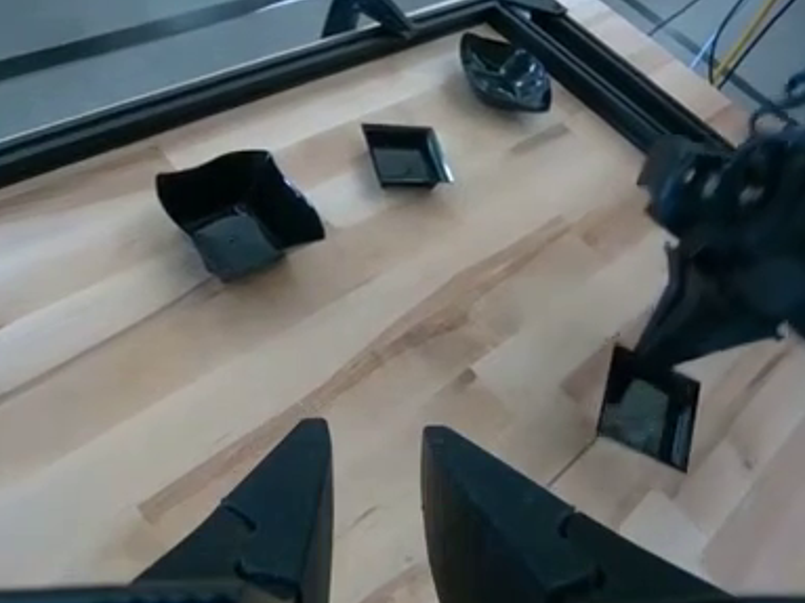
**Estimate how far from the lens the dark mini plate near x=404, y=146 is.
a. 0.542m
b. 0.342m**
a

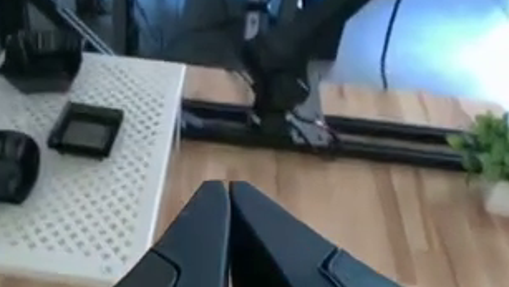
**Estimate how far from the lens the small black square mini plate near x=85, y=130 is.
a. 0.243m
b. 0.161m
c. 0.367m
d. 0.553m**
d

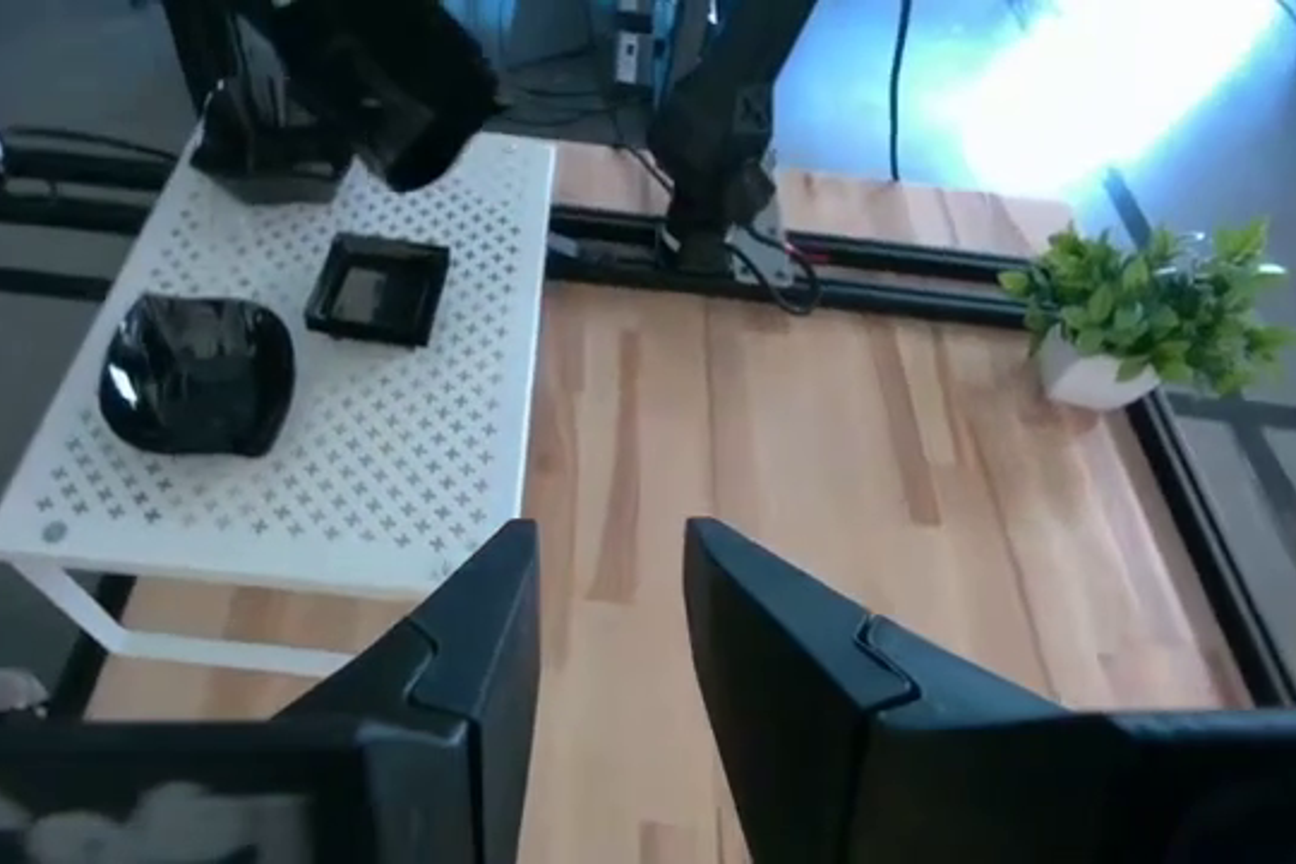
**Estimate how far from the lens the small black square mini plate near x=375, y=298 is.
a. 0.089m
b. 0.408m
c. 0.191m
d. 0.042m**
b

